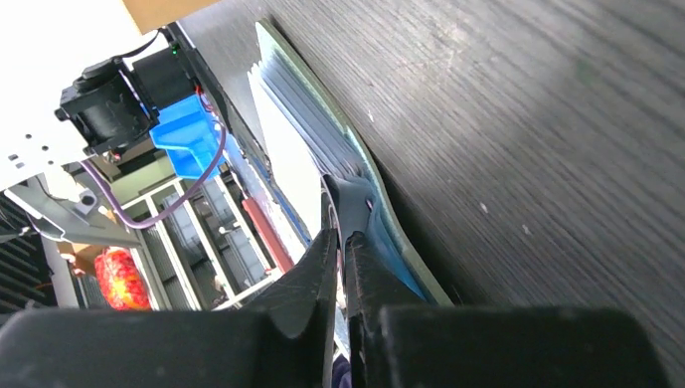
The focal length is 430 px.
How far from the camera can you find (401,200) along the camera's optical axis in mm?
134

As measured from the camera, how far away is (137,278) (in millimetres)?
3986

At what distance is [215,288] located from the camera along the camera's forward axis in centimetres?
409.4

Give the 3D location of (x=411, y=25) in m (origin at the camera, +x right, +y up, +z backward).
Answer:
(0.013, 0.032, -0.080)

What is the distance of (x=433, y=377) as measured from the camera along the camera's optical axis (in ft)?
0.10

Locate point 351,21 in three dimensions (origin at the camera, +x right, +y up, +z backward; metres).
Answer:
(0.002, 0.041, -0.101)

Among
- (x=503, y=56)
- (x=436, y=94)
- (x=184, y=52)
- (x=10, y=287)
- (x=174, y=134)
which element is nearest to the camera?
(x=503, y=56)

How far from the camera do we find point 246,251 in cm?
420.3

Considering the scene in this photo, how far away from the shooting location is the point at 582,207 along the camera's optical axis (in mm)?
64

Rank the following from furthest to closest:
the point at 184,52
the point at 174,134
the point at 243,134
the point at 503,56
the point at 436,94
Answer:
the point at 174,134, the point at 184,52, the point at 243,134, the point at 436,94, the point at 503,56

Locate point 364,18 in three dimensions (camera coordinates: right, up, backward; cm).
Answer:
(0.5, 3.9, -9.4)

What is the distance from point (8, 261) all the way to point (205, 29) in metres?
4.44

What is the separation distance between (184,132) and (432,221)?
811 millimetres

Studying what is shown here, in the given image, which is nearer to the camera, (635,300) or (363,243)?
(635,300)

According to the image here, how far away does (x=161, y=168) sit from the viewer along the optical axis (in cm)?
461.6

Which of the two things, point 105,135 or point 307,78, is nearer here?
point 307,78

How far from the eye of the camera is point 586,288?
0.240 feet

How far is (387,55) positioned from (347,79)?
0.03m

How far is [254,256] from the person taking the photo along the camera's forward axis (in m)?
4.17

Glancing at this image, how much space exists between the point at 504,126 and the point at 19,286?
4.61 meters

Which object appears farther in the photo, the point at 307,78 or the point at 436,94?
the point at 307,78

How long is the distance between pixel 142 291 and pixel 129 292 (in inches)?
4.21
